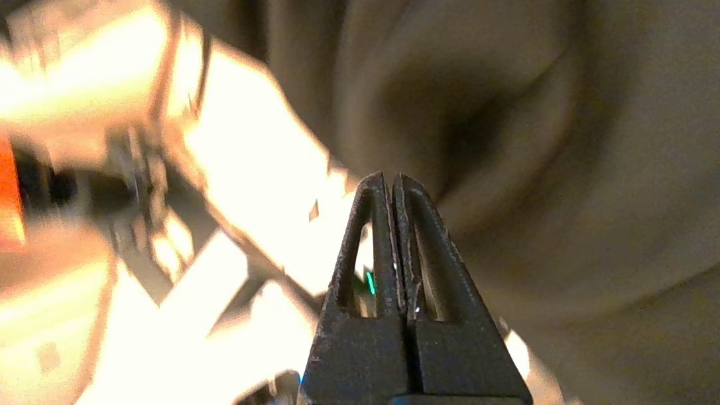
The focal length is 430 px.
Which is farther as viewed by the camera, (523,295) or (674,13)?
(523,295)

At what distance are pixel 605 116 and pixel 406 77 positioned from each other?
92 millimetres

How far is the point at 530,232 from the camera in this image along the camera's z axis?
0.745ft

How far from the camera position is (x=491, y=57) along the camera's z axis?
191 millimetres

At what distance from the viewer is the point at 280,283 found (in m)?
0.483

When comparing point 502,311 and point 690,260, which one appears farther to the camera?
point 502,311

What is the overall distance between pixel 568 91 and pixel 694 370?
0.151m

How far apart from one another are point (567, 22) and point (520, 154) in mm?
60

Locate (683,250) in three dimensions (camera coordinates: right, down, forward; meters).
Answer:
(0.135, 0.020, 0.179)

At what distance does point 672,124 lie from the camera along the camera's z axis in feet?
0.578

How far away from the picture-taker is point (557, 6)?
7.01 inches

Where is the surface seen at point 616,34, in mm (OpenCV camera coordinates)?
(109, -71, 181)

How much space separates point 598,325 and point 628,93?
0.397 ft

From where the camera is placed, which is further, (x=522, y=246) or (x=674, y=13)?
(x=522, y=246)

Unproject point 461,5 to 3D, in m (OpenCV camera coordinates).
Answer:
(0.043, -0.084, 0.181)

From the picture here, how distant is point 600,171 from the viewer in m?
0.200

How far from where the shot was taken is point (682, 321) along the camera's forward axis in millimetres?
206

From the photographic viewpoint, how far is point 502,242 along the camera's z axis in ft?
0.770

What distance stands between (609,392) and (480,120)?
172 millimetres

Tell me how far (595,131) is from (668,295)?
3.41 inches

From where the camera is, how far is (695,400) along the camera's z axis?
215 mm
